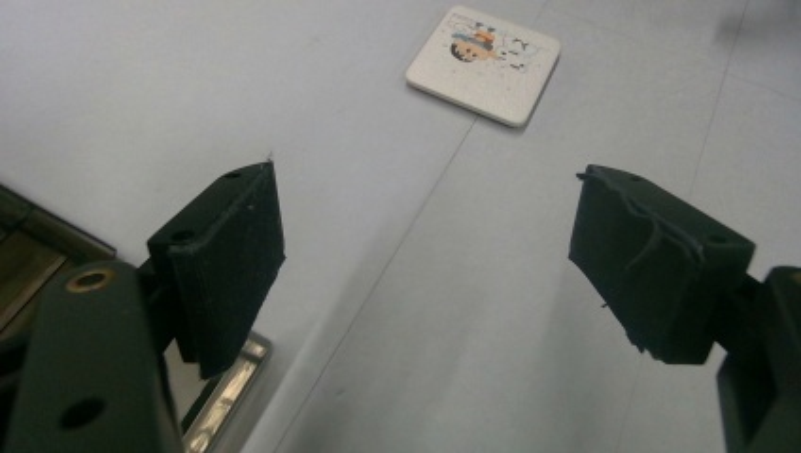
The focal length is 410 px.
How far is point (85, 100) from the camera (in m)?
0.180
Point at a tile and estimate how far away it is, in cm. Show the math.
Location: (484, 63)
Endpoints: (427, 40), (543, 87)
Size in the image = √((543 − 427)² + (87 − 40)²) = 125 px
Actual size ≈ 5.7 cm
Distance from the camera = focal length × actual size / size in the image = 410 × 5.7 / 125 = 18.7 cm
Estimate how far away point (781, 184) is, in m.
0.169
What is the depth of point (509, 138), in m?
0.175
